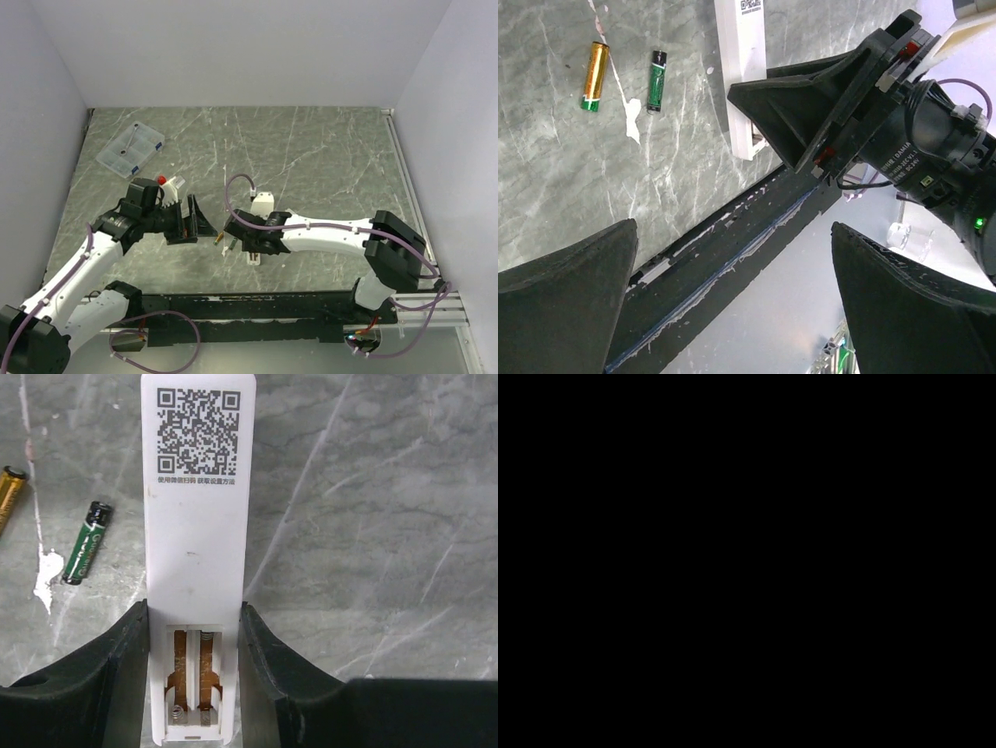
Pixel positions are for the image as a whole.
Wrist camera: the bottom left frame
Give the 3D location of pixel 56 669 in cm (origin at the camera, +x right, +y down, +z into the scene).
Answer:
(-4.3, 2.4, 7.9)

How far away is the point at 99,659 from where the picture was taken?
86 mm

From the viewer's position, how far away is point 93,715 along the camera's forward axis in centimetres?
6.7

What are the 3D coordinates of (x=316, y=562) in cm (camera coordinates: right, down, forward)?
(3.2, 0.0, 18.3)

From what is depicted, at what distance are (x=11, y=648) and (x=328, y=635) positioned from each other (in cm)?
17.4

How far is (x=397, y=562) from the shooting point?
0.18 metres

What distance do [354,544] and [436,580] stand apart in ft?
0.14

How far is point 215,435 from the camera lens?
0.12 metres

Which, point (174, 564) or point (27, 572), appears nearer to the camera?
point (174, 564)

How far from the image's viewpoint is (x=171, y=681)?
151mm

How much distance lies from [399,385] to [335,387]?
0.03 metres

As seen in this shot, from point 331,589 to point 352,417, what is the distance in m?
0.08

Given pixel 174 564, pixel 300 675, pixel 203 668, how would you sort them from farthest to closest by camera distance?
pixel 203 668 > pixel 174 564 > pixel 300 675

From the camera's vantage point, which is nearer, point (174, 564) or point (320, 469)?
point (174, 564)

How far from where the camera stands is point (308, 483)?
17.3 centimetres

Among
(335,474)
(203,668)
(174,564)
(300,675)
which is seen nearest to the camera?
(300,675)

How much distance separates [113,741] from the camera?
0.08m

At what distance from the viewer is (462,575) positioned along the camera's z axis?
0.19m

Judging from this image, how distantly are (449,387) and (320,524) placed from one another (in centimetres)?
7.5

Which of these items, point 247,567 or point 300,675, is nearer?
point 300,675

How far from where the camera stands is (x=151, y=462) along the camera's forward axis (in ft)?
0.38

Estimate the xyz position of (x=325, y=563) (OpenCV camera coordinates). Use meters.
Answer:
(0.036, 0.001, 0.184)

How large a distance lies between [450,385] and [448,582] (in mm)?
86
